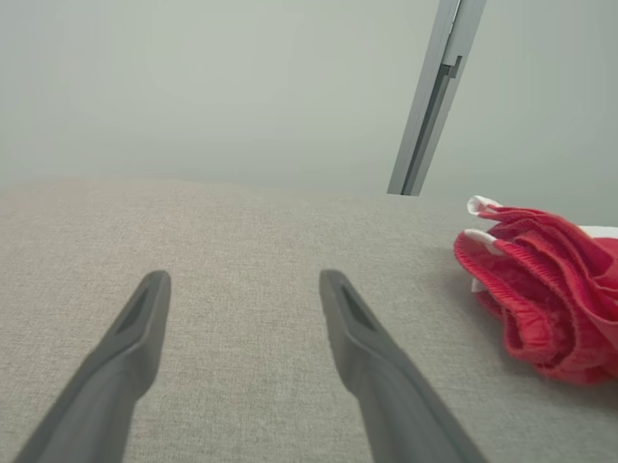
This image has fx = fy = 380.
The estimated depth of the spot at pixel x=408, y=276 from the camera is 306 millimetres.
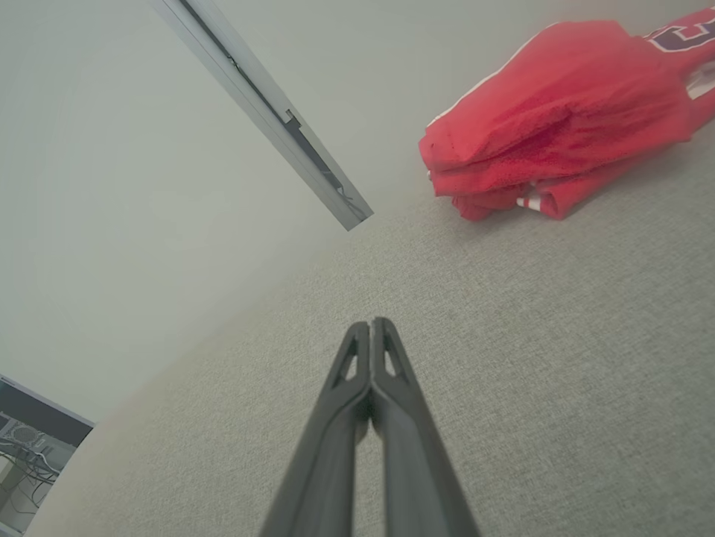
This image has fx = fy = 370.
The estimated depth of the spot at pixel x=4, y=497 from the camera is 1380 millimetres.
